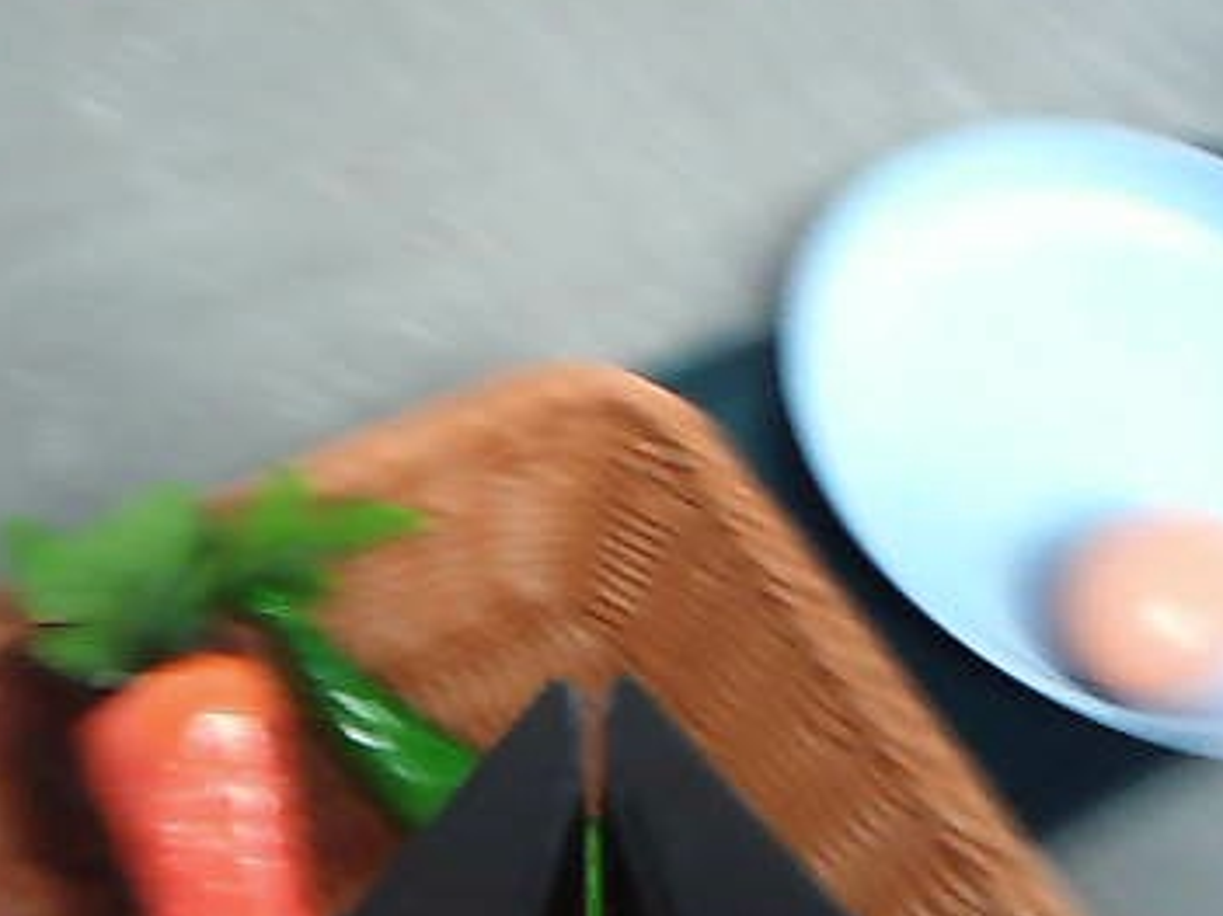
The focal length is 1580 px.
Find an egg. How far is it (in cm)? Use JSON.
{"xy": [1162, 593], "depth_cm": 41.2}
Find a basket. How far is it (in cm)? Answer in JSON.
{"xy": [604, 541], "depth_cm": 40.7}
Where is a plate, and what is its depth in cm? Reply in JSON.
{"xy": [1060, 325], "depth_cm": 50.5}
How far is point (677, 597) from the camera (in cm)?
39.9
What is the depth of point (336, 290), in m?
0.490
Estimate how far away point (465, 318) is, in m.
0.489
